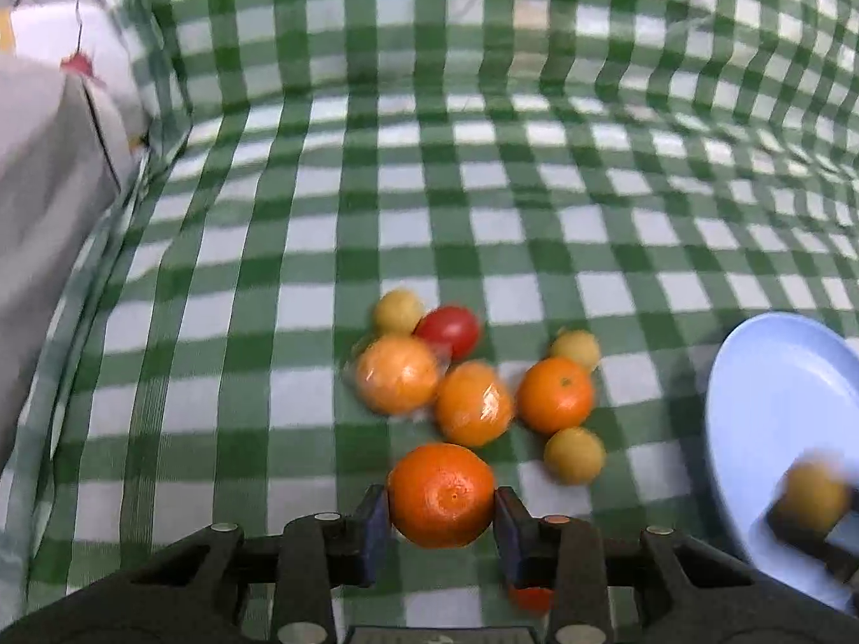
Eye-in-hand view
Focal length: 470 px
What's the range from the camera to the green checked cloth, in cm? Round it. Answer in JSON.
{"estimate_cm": 36}

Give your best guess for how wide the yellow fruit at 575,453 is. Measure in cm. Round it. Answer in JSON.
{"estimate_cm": 3}

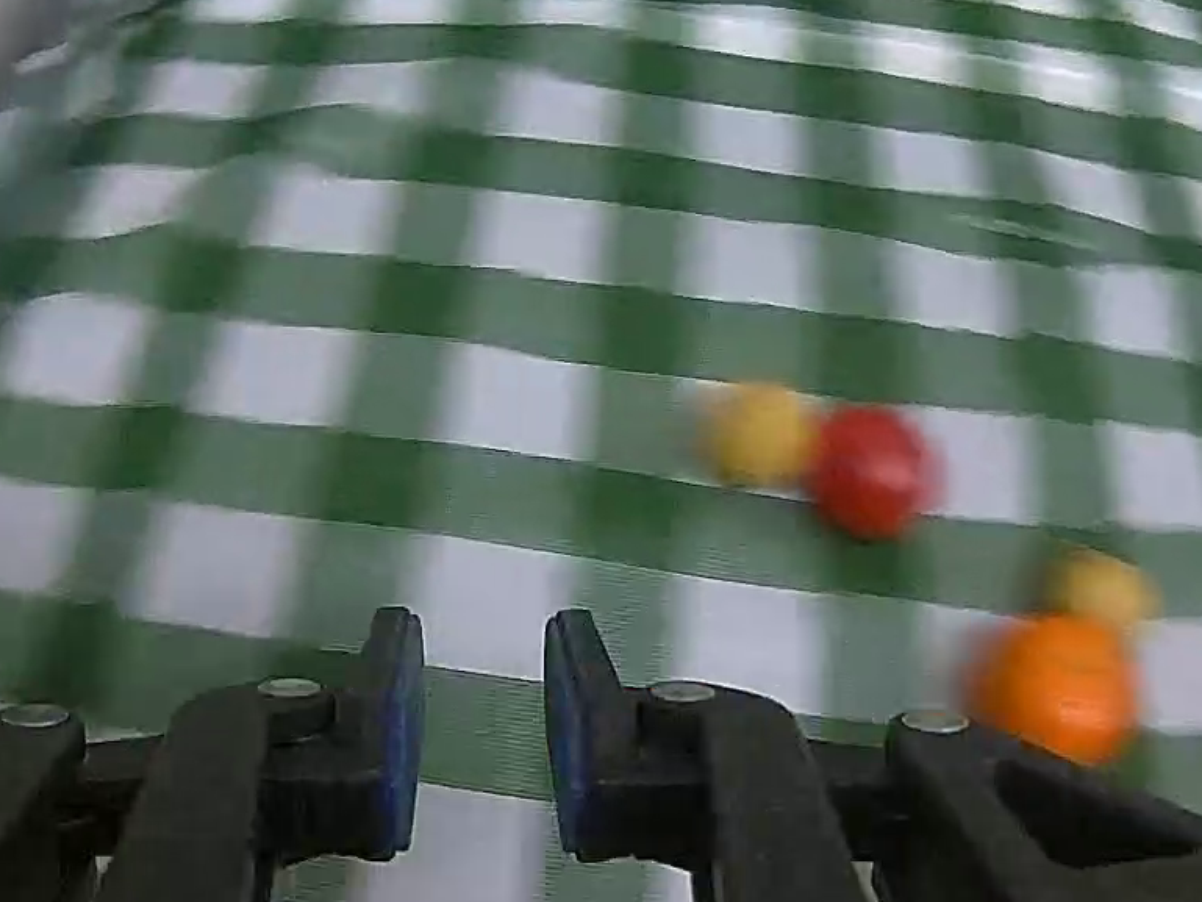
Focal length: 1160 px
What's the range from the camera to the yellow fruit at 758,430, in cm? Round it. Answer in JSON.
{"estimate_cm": 27}

